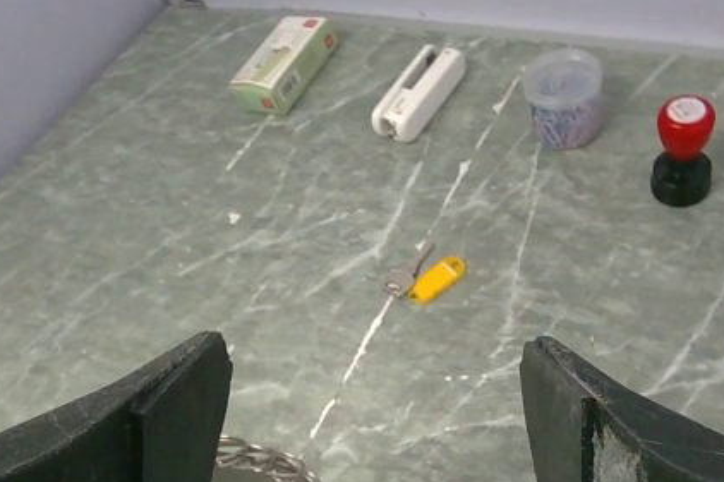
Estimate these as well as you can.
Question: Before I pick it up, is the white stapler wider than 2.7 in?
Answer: No.

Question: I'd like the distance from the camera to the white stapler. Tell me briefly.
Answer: About 23.2 in from the camera.

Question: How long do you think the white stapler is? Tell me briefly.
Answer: Probably 4.0 in.

